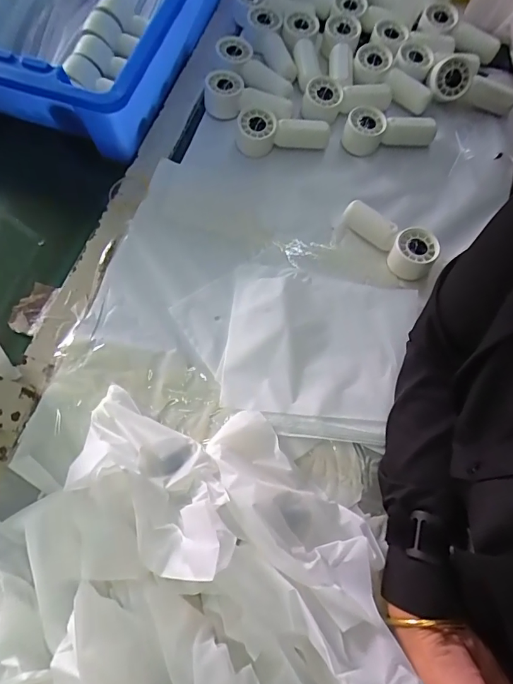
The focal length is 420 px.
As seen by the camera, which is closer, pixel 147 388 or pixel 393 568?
pixel 393 568

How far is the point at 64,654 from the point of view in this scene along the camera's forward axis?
0.294 meters

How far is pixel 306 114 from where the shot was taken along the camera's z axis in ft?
1.660

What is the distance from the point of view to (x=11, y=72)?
411 mm

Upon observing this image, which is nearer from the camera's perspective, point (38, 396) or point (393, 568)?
point (393, 568)

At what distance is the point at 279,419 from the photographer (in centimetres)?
40.3

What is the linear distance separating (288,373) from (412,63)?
435mm

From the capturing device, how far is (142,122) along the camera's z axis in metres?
0.507

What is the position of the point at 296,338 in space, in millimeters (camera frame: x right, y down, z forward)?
(40, -4, 424)

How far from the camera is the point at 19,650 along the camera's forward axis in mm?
297

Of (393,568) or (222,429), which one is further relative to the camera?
(222,429)

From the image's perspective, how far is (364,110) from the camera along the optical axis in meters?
0.506

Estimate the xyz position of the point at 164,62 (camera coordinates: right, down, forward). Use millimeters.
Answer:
(-107, -324, 486)

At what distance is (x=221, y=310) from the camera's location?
0.442m

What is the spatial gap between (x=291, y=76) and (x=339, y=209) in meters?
0.197

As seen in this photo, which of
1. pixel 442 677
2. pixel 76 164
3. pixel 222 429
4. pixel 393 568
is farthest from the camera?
pixel 76 164

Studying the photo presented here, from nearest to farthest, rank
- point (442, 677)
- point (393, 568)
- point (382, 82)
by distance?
point (442, 677) < point (393, 568) < point (382, 82)

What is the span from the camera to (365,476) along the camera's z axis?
0.397 metres

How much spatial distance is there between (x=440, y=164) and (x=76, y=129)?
1.499 feet

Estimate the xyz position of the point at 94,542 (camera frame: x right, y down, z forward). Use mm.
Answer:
(-128, 158, 328)

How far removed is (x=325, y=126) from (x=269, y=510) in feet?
1.419

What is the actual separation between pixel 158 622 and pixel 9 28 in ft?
2.832

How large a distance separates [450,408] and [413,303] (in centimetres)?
13.7
